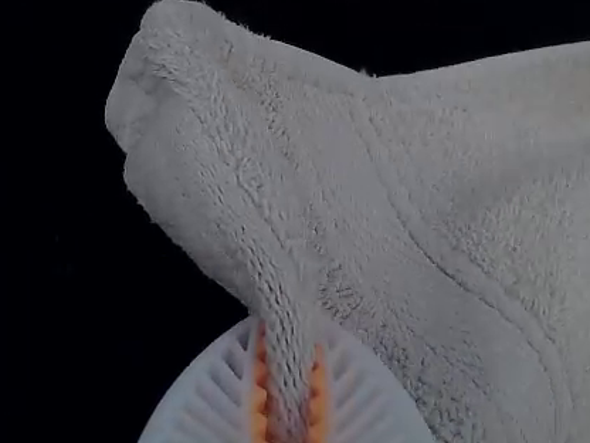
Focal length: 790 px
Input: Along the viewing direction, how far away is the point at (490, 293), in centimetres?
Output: 15.5 cm
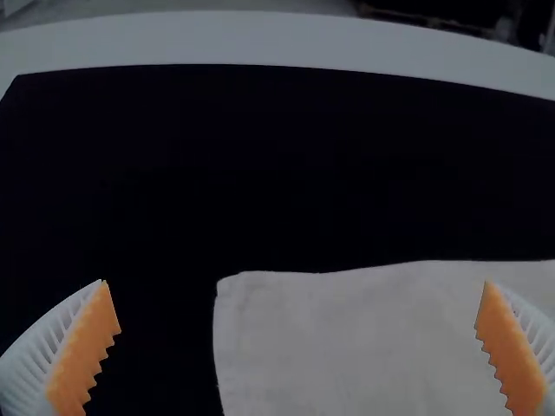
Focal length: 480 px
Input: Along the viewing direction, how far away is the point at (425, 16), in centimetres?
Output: 286.4 cm
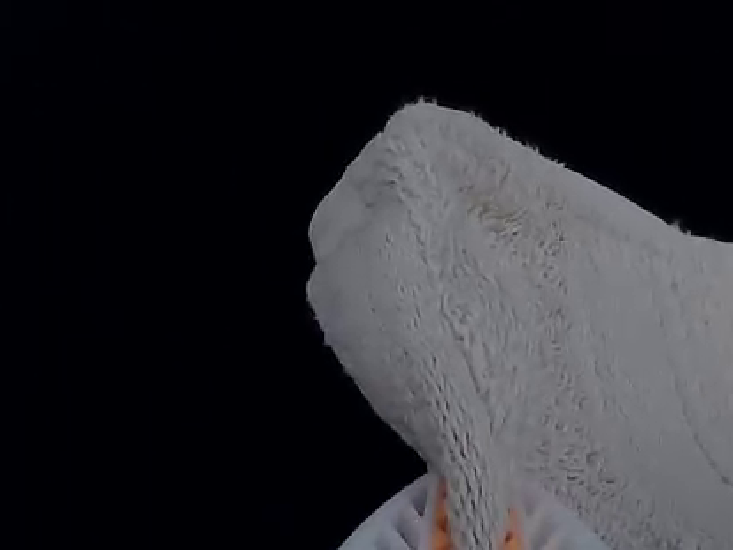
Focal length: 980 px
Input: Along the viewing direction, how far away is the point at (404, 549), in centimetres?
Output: 11.2 cm
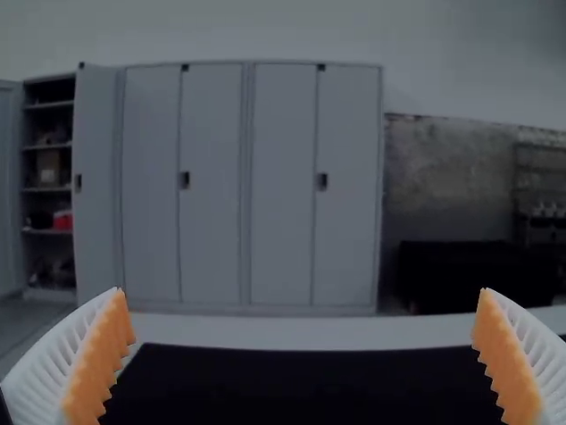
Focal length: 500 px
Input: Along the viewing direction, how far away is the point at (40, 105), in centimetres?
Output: 356.0 cm
